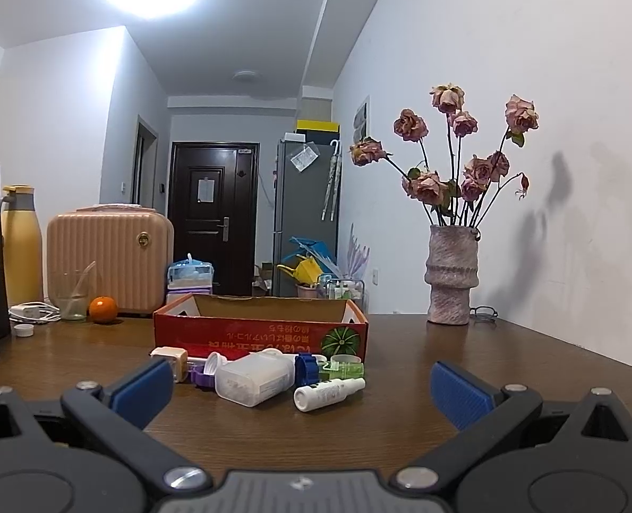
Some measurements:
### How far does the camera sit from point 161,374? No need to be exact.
roughly 5 inches

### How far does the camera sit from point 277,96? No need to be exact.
roughly 188 inches

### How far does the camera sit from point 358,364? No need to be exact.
roughly 20 inches

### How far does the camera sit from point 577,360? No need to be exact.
roughly 23 inches

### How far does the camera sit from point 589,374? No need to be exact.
roughly 20 inches

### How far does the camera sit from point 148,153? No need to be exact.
roughly 164 inches

